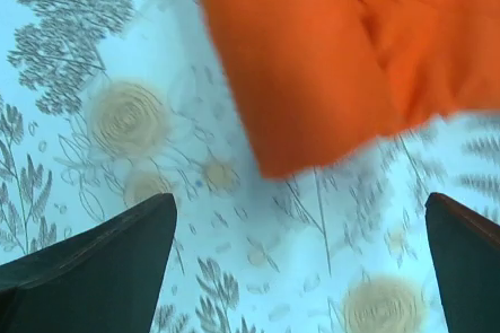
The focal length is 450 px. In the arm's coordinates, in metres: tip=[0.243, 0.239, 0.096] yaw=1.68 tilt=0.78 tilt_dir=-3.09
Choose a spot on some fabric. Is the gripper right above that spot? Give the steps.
Fabric: at (377, 1)
Going straight down, the gripper lands at: (295, 178)
Offset right in the image ≈ 0.039 m
Offset up in the image ≈ 0.081 m
Image right, in the arm's axes = (cos(yaw), sin(yaw)) = (cos(1.68), sin(1.68)) = (-0.109, 0.994)
Image up, in the arm's axes = (-sin(yaw), cos(yaw)) = (-0.994, -0.109)
Move = offset right × image right + offset up × image up = 0.039 × (-0.109, 0.994) + 0.081 × (-0.994, -0.109) = (-0.085, 0.030) m
Target = tip + move = (0.243, 0.239) + (-0.085, 0.030) = (0.158, 0.269) m
Distance to move = √((-0.085)² + 0.030²) = 0.090 m
Lined up (within 0.02 m)? 0.090 ≥ 0.02, so no
